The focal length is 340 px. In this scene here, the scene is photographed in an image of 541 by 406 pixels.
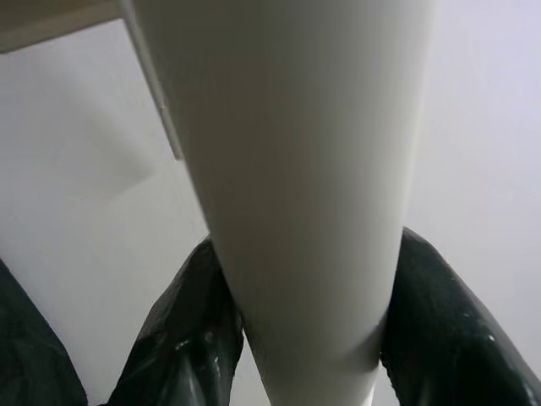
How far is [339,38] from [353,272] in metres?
0.039

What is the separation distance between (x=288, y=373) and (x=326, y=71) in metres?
0.063

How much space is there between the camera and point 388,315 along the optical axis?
0.068 m

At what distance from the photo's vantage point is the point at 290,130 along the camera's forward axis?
6.1 cm

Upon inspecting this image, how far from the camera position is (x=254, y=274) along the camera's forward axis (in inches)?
2.44

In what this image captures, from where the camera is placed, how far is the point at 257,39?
55 millimetres

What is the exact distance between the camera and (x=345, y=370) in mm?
73

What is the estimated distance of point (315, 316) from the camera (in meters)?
0.064

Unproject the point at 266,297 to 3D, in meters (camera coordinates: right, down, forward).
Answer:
(-0.001, 0.018, 0.064)

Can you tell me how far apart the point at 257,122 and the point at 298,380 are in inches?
2.24

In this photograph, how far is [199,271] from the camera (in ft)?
0.222

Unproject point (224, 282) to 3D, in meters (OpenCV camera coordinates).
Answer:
(-0.009, 0.017, 0.068)

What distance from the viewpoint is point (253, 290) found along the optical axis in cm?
6.5

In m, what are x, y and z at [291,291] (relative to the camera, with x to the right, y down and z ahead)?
(0.004, 0.016, 0.061)

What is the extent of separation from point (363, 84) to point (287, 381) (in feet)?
0.214

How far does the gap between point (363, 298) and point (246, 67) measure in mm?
46

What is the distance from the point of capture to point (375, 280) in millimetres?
62
